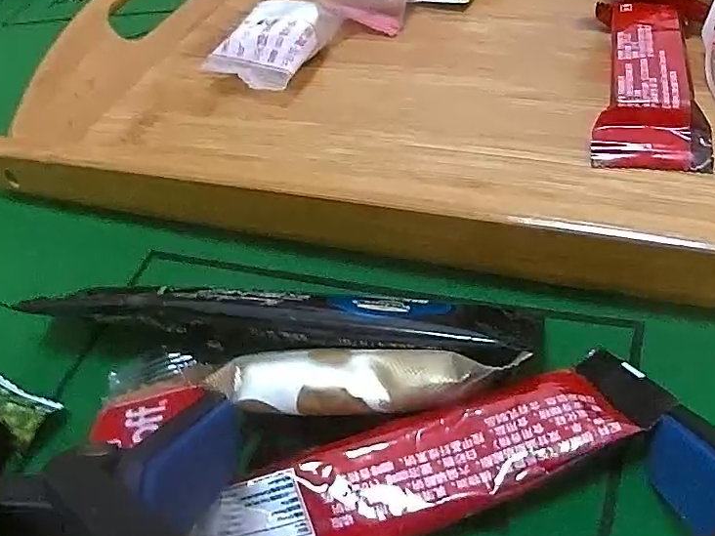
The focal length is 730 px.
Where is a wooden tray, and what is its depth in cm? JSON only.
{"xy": [462, 219], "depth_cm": 18.5}
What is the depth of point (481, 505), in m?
0.126
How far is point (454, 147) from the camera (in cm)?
23.4
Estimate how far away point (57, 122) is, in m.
0.266
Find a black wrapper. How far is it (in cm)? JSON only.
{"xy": [286, 316], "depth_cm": 15.9}
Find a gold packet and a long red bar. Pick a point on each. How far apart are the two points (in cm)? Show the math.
Gold packet: at (355, 380), depth ≈ 14.3 cm
Long red bar: at (521, 433), depth ≈ 13.2 cm
Offset in the image plane ≈ 3.3 cm
Depth offset = 14.3 - 13.2 = 1.1 cm
Total distance = sqrt(offset in the image plane^2 + depth offset^2) = sqrt(3.3^2 + 1.1^2) = 3.5 cm
